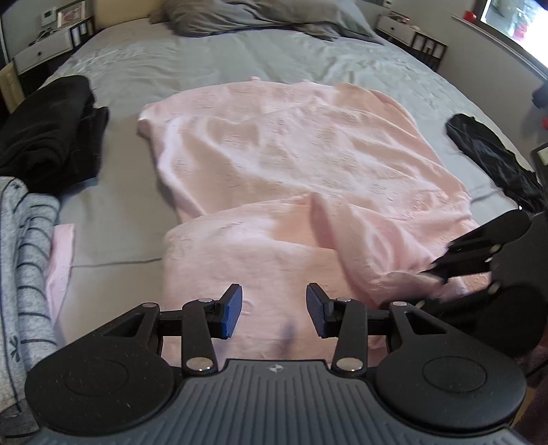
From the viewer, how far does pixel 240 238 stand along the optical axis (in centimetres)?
21.4

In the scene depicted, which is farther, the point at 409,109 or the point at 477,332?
the point at 409,109

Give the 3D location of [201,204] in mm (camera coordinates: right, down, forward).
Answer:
(-87, -28, 292)

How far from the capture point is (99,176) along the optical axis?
1.010 ft

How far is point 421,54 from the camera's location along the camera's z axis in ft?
4.632

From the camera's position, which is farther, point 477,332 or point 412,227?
point 412,227

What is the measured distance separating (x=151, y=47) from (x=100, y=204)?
752 mm

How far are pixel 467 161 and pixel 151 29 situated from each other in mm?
1364

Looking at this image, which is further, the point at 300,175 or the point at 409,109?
the point at 409,109

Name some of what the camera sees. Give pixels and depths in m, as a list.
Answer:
- grey bed (212,69): 0.534 m

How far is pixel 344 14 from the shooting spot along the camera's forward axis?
0.845 meters

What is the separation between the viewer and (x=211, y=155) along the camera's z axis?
321mm

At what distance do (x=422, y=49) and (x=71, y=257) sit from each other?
89.85 inches

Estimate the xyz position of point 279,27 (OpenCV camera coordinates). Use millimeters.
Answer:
(15, -887, 875)

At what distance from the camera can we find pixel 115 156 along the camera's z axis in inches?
13.06

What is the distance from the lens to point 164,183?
0.982ft

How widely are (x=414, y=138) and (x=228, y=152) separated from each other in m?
0.344

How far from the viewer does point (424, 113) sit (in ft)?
1.781
